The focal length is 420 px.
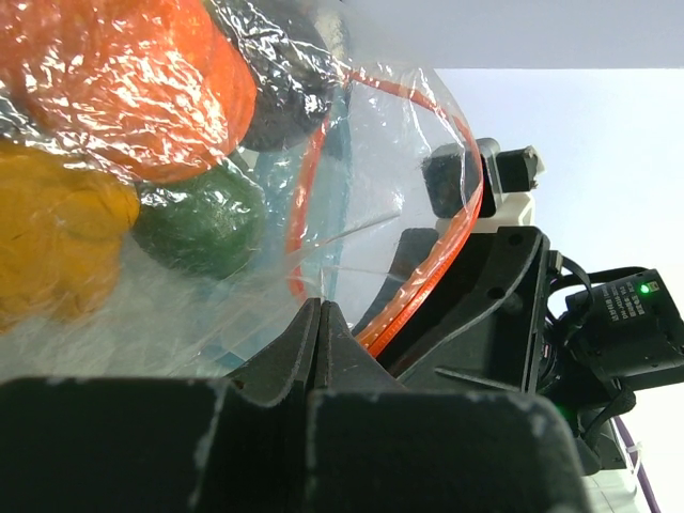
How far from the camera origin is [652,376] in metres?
0.248

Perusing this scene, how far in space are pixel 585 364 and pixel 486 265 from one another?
0.402ft

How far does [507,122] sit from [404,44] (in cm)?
25.3

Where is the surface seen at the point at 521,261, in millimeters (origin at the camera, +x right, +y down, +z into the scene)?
(85, 1, 195)

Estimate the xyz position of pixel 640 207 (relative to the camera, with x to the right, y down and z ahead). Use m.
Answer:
(0.551, -0.094, 0.759)

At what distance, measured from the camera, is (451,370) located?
0.557ft

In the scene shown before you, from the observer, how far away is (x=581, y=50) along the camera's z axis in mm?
763

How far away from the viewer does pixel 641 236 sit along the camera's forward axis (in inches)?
29.66

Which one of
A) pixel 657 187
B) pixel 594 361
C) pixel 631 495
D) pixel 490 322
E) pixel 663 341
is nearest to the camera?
pixel 490 322

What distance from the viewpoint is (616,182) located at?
77.2 centimetres

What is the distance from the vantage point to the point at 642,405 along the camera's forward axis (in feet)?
2.378

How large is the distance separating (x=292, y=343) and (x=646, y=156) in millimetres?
905

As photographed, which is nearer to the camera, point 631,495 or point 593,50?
point 631,495

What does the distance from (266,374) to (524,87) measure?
91.4cm

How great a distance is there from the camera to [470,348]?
18.4 cm

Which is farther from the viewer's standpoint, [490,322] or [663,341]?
[663,341]

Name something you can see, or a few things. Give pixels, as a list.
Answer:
- orange-red zipper (428, 267)

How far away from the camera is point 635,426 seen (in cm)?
72.4
